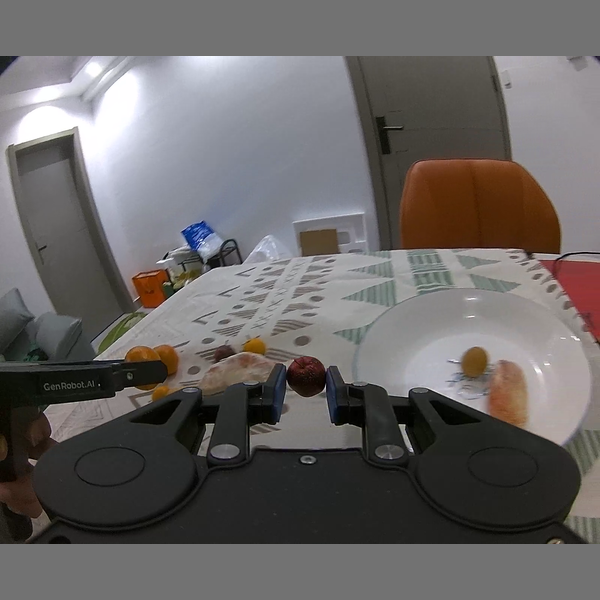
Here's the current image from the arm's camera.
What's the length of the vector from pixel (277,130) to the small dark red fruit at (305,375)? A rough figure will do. 1.8 m
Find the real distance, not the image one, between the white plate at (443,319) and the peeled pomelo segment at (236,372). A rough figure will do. 0.2 m
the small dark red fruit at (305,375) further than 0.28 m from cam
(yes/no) No
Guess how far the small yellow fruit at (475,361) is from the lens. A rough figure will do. 0.2 m
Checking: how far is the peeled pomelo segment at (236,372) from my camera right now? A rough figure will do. 0.3 m
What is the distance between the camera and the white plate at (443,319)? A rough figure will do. 0.3 m
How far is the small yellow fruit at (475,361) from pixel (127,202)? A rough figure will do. 2.9 m
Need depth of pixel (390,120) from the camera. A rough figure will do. 1.3 m
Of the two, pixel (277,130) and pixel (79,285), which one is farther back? Pixel (79,285)
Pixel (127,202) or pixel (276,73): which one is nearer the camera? Pixel (276,73)
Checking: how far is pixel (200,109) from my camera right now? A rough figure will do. 1.5 m
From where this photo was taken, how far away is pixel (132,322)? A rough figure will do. 2.3 m
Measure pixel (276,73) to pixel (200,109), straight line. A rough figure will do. 0.6 m
